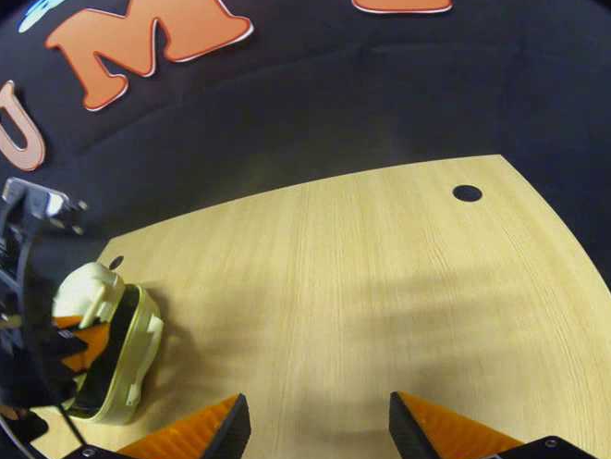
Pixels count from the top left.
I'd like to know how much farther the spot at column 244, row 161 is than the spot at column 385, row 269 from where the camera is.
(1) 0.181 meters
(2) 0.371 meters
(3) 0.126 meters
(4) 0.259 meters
1
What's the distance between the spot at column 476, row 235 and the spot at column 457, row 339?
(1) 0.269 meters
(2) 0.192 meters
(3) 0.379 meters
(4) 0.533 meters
2
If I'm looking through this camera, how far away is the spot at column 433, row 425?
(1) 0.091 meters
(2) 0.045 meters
1
